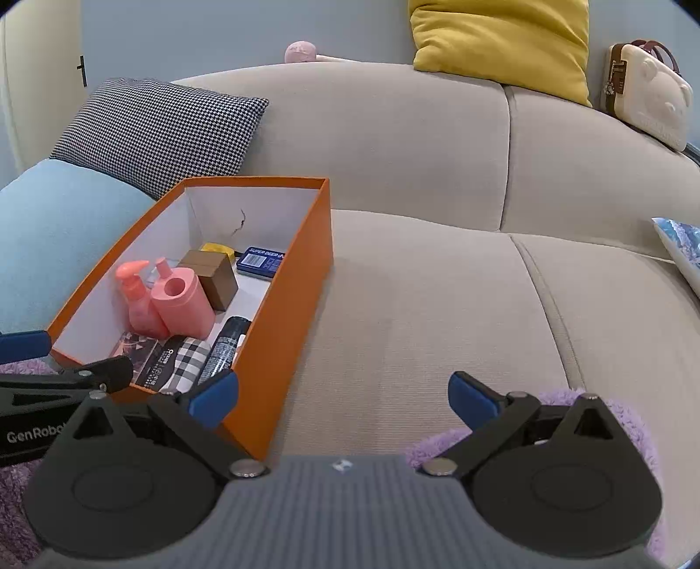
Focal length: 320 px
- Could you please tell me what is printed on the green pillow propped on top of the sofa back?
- It's plain yellow, not green.
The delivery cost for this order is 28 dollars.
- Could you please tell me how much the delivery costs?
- The delivery costs 28 dollars.
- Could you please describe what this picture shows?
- A robot's gripper is in front of a beige sofa with cushions and an open orange-sided box holding toiletries and other small items.
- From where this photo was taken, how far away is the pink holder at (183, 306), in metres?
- 0.29m
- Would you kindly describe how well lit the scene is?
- Bright and evenly lit.
